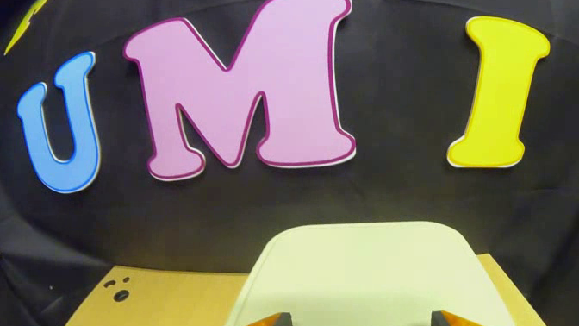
The surface at (x=265, y=32) and the surface at (x=442, y=182): which of them is farther from the lens?
=> the surface at (x=442, y=182)
distance from the surface at (x=295, y=216) to the surface at (x=427, y=20), in centimetres?
=> approx. 40.7 cm
What is the distance between the camera and the surface at (x=427, y=20), in centimetres?
=> approx. 30.0 cm
Say the depth of the surface at (x=562, y=93). (in centimetres)
=> approx. 29.1 cm
